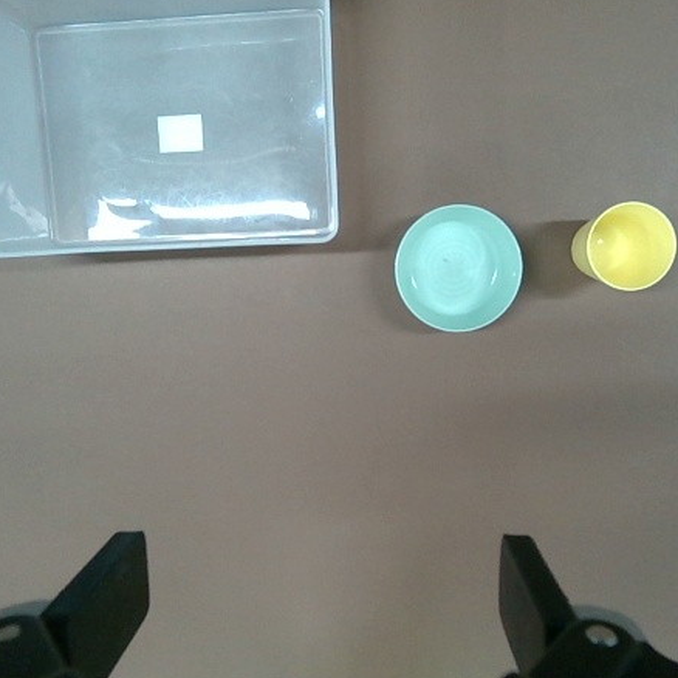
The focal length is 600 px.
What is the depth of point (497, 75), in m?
0.581
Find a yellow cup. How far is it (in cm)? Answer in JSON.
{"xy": [623, 248], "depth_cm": 58.9}
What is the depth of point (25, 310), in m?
0.636
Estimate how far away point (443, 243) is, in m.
0.606
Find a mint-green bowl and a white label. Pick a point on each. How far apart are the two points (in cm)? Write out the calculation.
Mint-green bowl: pixel (457, 267), depth ≈ 60.8 cm
White label: pixel (181, 135), depth ≈ 60.3 cm
Gap in the image plane ≈ 30.8 cm
Depth gap = 60.8 - 60.3 = 0.5 cm
Straight-line distance = √(gap in the image plane² + depth gap²) = √(30.8² + 0.5²) = 30.8 cm
